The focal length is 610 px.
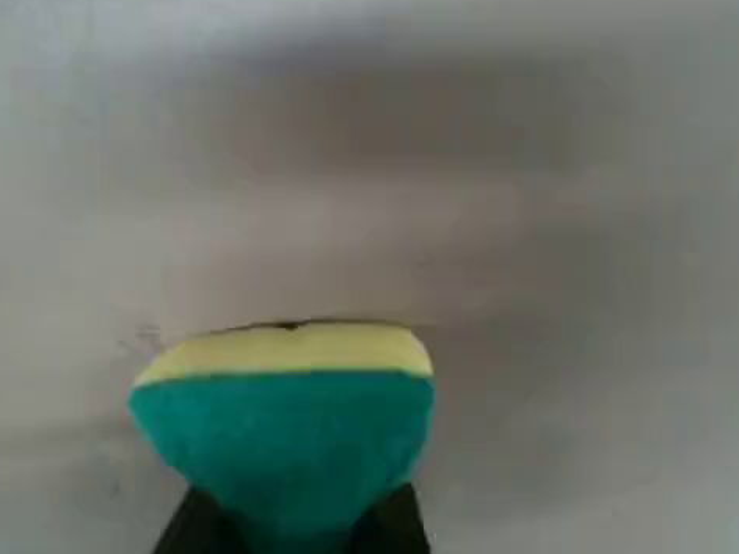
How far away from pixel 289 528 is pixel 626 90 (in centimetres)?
11.5

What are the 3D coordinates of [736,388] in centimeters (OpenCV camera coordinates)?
(9.2, 2.8, 15.3)

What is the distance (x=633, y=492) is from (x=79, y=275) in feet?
0.506

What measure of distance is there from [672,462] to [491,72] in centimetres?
11.2

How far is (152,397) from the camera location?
5.09 inches

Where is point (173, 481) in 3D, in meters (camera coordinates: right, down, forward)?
(-0.054, 0.056, 0.161)

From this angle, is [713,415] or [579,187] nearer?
[579,187]

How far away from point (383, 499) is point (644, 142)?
94mm

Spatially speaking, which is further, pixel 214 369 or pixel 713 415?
pixel 713 415

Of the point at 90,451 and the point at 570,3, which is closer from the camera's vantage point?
the point at 570,3

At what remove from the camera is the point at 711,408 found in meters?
0.155

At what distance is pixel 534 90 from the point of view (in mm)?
128

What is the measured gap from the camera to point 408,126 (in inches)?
5.11

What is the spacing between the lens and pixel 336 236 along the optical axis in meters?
0.138

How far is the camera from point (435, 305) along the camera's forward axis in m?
0.144

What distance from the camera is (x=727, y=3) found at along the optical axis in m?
0.123

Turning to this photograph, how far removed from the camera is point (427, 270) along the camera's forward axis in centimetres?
14.1

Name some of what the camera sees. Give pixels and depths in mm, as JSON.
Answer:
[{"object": "sponge", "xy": [286, 427], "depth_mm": 127}]
